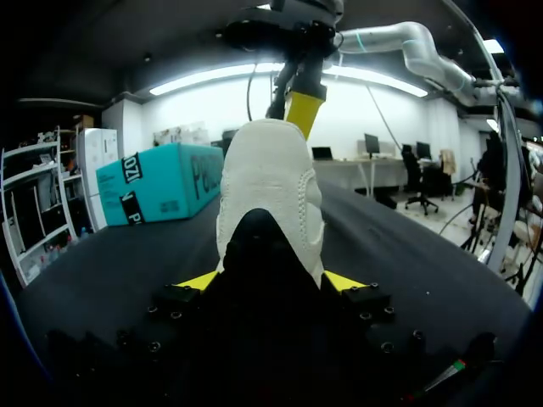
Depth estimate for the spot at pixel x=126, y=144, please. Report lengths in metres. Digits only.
2.40
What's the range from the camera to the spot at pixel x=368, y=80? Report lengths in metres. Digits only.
2.57
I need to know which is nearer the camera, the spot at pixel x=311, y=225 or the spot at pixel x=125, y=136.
spot at pixel x=311, y=225
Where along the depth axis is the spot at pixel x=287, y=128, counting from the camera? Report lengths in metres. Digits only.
0.10
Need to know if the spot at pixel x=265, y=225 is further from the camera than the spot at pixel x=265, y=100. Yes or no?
No
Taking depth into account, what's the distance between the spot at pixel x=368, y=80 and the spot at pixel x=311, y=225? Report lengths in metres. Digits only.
4.11
